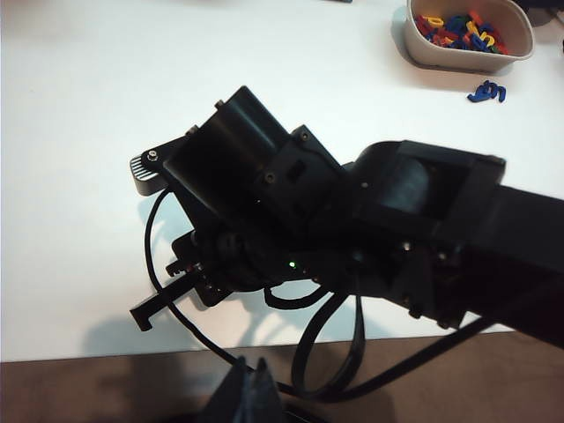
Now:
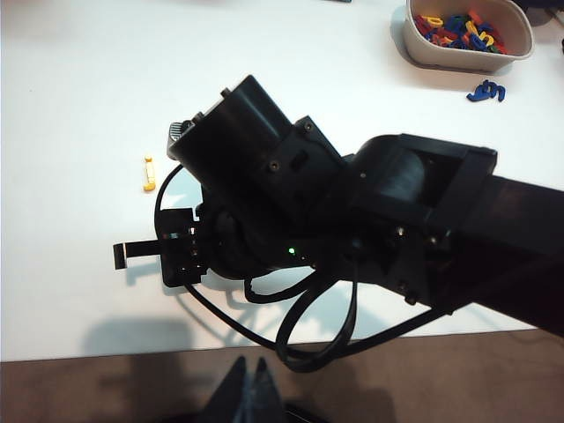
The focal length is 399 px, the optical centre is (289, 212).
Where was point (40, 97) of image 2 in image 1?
[40, 97]
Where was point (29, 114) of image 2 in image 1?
[29, 114]
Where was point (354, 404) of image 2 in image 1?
[354, 404]
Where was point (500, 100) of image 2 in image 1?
[500, 101]
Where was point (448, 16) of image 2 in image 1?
[449, 16]
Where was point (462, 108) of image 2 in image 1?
[462, 109]
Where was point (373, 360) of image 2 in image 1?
[373, 361]
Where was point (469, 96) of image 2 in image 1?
[469, 97]
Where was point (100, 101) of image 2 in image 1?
[100, 102]
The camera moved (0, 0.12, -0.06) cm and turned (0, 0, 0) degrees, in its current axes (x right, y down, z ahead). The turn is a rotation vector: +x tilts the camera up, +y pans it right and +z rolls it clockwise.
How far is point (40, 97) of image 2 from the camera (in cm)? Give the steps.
In image 1: (40, 97)
Lens distortion: small
Corrected for the turn = (40, 97) rotated by (0, 0, 0) degrees = (40, 97)
Parallax in x = 40 - 40 = 0 px, too small to triangulate
Depth by eye: about 44.1 cm
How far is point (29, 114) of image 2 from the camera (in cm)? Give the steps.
In image 1: (29, 114)
Lens distortion: small
Corrected for the turn = (29, 114) rotated by (0, 0, 0) degrees = (29, 114)
Parallax in x = 29 - 29 = 0 px, too small to triangulate
Depth by eye: about 43.2 cm
